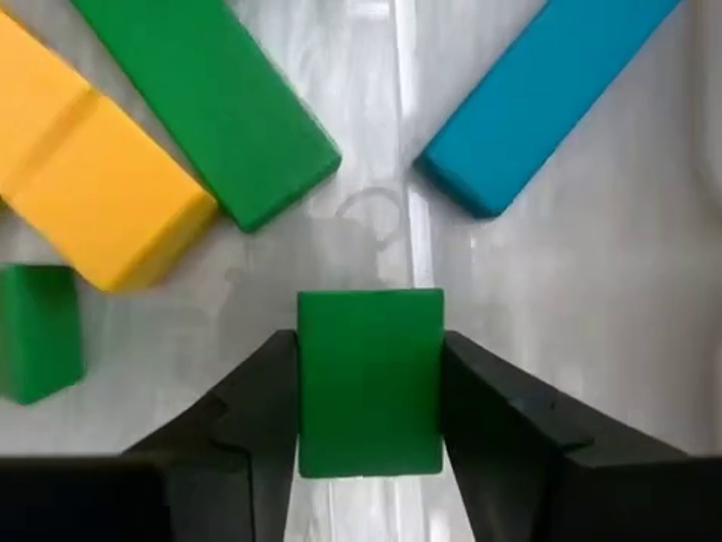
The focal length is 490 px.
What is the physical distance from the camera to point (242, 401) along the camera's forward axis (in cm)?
6.9

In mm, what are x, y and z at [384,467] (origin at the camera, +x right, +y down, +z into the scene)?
(4, 40, 99)

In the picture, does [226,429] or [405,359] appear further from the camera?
[405,359]

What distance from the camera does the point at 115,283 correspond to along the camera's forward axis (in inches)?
3.78

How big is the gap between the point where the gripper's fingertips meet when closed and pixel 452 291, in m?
0.036

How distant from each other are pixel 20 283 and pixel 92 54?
6.5 centimetres

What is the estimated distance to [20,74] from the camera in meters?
0.094

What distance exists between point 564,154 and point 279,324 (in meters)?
0.090

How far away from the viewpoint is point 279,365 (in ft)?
0.275

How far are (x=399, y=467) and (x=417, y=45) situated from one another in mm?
106

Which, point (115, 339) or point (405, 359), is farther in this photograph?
point (115, 339)

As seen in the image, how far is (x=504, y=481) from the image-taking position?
0.244 ft

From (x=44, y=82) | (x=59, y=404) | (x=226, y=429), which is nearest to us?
(x=226, y=429)

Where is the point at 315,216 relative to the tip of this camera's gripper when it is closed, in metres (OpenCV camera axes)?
(-0.012, -0.033, 0.019)

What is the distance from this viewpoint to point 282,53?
12.9cm

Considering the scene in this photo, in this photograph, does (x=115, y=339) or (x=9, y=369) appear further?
(x=115, y=339)

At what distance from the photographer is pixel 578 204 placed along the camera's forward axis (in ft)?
0.449

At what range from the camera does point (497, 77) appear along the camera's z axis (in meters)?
0.120

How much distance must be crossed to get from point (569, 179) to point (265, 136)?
0.082 metres

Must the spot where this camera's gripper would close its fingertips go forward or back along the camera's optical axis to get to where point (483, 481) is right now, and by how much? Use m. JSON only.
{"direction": "back", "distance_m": 0.029}

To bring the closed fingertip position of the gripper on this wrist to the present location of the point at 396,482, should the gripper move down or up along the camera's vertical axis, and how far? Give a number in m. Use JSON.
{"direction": "down", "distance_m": 0.038}

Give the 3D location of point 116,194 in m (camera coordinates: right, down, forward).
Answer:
(-0.051, -0.016, 0.096)

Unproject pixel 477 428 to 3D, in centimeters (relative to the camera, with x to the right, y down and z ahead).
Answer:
(1.9, 2.6, 8.3)

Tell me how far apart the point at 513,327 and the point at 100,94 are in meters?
0.115

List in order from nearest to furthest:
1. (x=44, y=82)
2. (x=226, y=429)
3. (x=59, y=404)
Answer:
(x=226, y=429) → (x=44, y=82) → (x=59, y=404)

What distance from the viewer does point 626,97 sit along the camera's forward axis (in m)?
0.139
